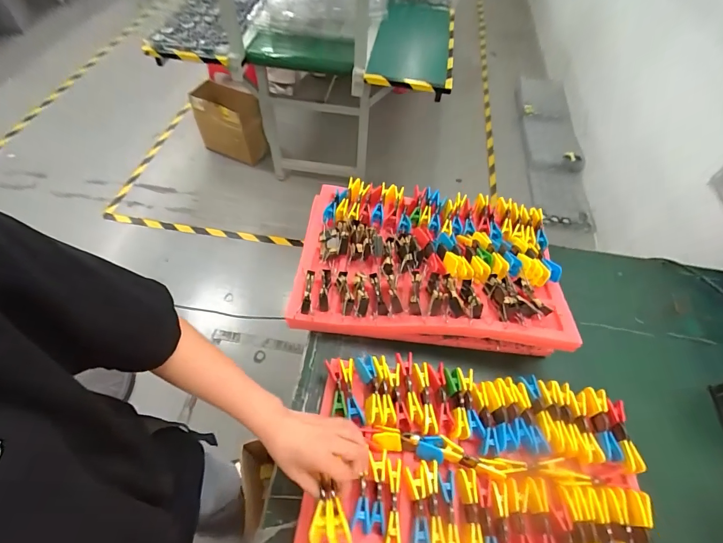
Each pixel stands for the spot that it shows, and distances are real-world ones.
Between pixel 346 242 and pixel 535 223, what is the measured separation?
39.6cm

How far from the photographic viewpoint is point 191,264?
1.822 metres

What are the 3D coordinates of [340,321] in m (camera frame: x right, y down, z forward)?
(-0.037, 0.088, 0.631)

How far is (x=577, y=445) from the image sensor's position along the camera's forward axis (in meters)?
0.557

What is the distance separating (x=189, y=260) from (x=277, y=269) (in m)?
0.459

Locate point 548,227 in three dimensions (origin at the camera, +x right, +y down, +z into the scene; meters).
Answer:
(0.989, -0.231, 1.905)

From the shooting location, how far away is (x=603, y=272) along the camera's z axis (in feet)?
2.638

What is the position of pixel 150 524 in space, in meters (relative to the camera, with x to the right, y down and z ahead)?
(-0.189, 0.226, 0.322)

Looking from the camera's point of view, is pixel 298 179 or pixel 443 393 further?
pixel 298 179

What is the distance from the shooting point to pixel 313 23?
53.58 inches

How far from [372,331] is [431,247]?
199 millimetres

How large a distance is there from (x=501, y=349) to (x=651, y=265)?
0.462m

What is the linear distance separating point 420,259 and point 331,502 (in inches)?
16.92

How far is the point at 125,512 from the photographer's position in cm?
29.2

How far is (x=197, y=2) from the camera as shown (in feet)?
5.352

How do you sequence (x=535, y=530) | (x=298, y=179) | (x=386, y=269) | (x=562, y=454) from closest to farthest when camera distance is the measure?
(x=535, y=530), (x=562, y=454), (x=386, y=269), (x=298, y=179)

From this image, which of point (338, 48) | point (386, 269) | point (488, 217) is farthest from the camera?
point (338, 48)

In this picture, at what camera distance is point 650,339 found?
724mm

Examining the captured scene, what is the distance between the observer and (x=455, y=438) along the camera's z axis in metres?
0.557

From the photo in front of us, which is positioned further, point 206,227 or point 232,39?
point 206,227

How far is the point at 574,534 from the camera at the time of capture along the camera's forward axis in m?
0.488

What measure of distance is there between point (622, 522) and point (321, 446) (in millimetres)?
440

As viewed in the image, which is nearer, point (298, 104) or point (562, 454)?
point (562, 454)
